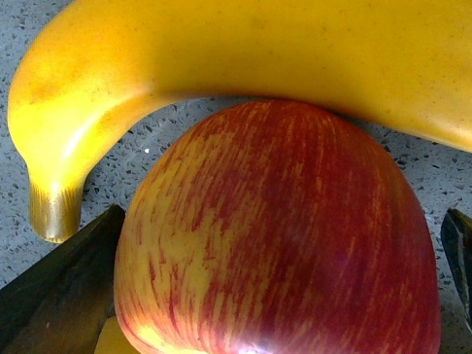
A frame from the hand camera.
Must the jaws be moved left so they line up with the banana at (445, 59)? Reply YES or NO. NO
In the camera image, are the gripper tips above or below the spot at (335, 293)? above
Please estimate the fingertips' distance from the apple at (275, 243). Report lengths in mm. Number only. 39
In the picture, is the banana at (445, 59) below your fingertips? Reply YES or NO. NO
